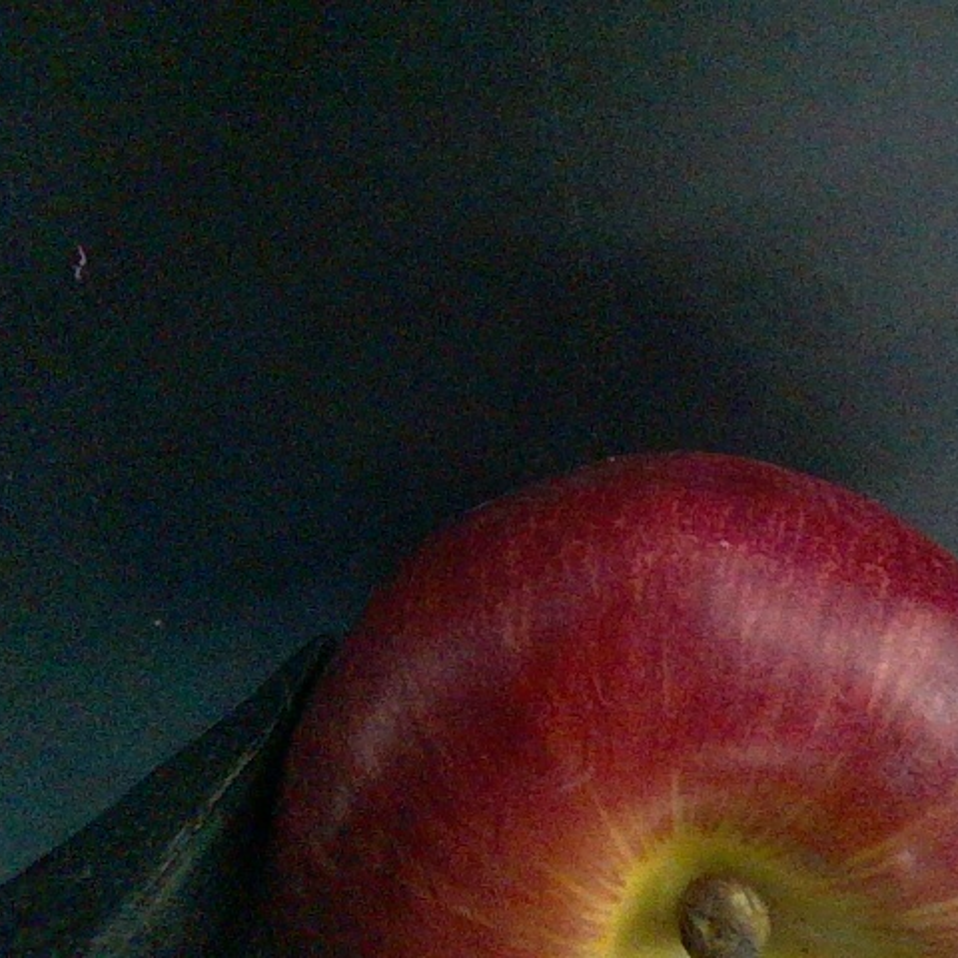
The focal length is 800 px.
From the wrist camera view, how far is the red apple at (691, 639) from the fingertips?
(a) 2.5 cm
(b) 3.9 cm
b
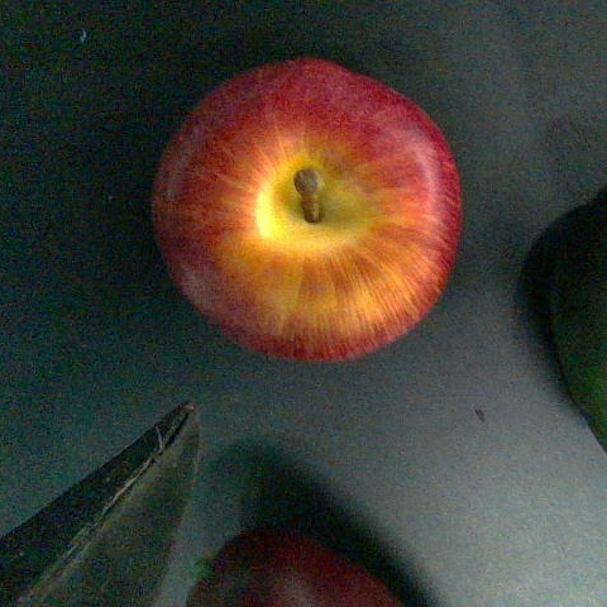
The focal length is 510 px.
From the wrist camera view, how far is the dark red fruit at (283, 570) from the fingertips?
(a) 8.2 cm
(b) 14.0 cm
a
